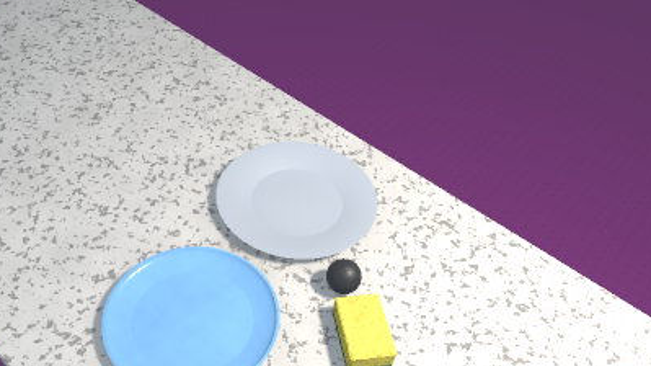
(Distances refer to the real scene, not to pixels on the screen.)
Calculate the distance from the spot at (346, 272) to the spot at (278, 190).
199 mm.

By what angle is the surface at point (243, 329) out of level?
1°.

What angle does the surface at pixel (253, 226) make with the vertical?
75°.

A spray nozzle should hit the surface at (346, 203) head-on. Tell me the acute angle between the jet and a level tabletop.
75°.

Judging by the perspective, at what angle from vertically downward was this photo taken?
46°.

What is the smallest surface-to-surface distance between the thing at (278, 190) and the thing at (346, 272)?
18 mm.

